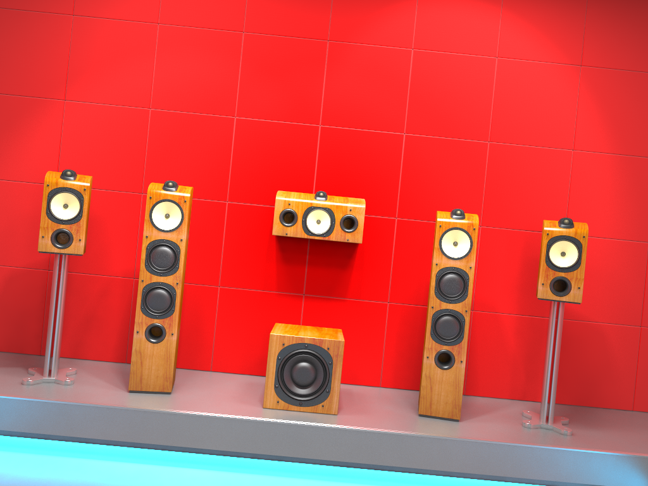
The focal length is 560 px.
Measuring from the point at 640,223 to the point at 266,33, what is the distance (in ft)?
8.12

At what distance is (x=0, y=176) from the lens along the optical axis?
3279 millimetres

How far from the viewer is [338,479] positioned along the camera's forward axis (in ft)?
8.36

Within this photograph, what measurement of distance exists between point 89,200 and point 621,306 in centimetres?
305

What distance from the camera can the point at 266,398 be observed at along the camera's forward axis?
2682mm

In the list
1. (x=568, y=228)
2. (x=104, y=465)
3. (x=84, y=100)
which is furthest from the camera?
(x=84, y=100)

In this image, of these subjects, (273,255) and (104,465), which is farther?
(273,255)

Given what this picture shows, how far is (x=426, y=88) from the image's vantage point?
10.8 ft

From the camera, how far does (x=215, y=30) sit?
329 cm

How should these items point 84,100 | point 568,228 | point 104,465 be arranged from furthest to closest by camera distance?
point 84,100, point 568,228, point 104,465

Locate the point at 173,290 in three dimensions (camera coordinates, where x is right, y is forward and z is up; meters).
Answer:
(-0.74, 2.75, -0.23)

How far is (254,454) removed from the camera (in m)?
2.70

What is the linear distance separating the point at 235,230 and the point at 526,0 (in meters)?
2.19

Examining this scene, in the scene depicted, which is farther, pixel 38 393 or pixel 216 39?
pixel 216 39

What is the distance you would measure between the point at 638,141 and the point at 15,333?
151 inches

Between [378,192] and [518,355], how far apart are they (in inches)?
49.9

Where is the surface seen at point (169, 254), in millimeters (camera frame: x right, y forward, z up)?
(-752, 2740, -54)

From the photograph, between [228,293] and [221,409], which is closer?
[221,409]

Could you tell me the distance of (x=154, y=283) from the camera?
273 cm

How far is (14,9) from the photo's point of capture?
328 centimetres

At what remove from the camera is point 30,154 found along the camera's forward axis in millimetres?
3279

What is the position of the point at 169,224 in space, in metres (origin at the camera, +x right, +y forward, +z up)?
(-0.76, 2.76, 0.09)

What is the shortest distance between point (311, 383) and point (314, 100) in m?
1.63
